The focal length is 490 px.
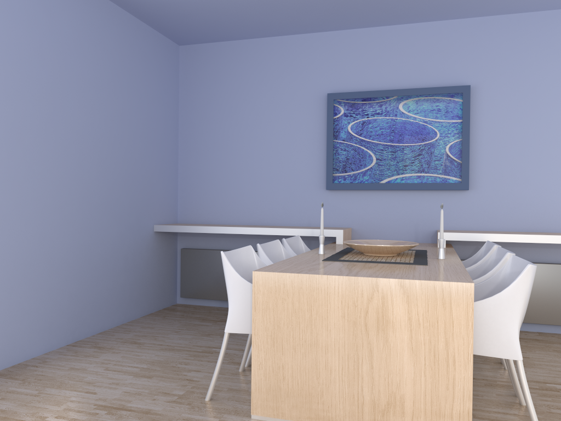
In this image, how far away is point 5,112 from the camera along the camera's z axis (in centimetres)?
301

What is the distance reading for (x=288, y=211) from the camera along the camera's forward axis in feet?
15.5

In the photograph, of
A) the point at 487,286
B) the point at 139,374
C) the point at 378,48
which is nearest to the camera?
the point at 487,286

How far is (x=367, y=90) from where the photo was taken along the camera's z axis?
4.51 metres

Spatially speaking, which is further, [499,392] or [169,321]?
[169,321]

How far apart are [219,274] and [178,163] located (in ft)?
4.08

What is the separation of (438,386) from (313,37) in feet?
11.6

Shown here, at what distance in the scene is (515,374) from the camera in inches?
101

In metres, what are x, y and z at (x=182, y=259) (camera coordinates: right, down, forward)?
(-1.00, 0.50, 4.99)

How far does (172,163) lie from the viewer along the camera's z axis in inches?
196

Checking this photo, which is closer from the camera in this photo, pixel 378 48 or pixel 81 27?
pixel 81 27

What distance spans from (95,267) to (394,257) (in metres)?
2.33

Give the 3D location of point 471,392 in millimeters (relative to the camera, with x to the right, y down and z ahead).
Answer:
(812, 773, 2067)

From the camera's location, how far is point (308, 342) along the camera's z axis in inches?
89.6

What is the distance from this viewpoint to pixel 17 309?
312cm

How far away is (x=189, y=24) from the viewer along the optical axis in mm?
4470

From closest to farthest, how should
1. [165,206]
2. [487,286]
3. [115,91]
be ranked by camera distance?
1. [487,286]
2. [115,91]
3. [165,206]

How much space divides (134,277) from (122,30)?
2.14 metres

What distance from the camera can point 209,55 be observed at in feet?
16.3

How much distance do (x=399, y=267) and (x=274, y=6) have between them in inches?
102

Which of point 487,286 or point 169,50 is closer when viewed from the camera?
point 487,286

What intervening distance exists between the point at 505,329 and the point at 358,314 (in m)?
0.65

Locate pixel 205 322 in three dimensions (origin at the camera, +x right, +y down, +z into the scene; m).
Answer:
(-0.66, 0.99, 4.31)
